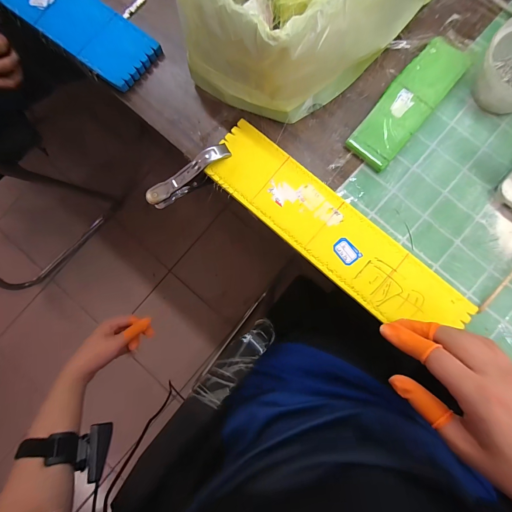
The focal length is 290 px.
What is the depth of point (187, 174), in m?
0.352
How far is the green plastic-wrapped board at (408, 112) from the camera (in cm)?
35.6
